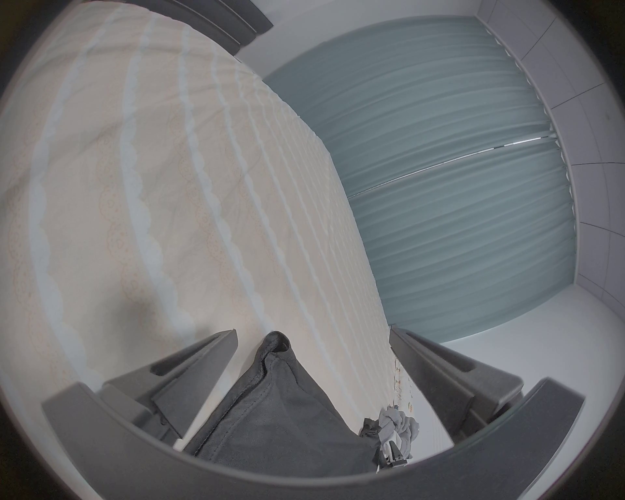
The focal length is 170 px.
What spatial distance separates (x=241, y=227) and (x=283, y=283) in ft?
0.304

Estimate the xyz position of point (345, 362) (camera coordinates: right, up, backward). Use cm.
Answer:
(7.3, -24.9, -32.8)

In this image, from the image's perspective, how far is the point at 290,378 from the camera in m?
0.166

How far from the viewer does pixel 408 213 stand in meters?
1.218

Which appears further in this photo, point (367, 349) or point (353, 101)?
point (353, 101)

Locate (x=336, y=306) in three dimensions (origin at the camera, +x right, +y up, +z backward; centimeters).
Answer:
(5.7, -13.0, -37.5)

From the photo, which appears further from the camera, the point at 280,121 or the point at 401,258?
the point at 401,258

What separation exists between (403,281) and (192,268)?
156.4cm

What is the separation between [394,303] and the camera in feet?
4.791

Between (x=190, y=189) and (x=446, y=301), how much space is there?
184.9cm

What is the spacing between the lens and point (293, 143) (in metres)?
0.444

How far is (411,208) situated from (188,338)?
1462 mm

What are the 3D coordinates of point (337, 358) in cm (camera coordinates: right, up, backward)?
(5.2, -21.9, -30.5)

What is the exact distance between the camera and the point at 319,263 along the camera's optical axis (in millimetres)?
360

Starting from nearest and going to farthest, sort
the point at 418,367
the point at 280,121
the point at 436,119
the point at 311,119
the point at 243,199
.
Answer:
the point at 418,367 < the point at 243,199 < the point at 280,121 < the point at 436,119 < the point at 311,119

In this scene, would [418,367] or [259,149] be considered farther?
[259,149]

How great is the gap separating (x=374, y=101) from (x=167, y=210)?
1670mm

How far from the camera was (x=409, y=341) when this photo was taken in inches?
2.85

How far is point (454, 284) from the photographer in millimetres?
1205

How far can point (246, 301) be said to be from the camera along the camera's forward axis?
16.5 centimetres

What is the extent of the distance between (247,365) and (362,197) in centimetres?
138.1

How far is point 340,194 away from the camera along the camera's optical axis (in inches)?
34.86

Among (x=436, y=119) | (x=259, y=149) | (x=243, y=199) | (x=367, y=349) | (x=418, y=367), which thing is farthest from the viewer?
(x=436, y=119)
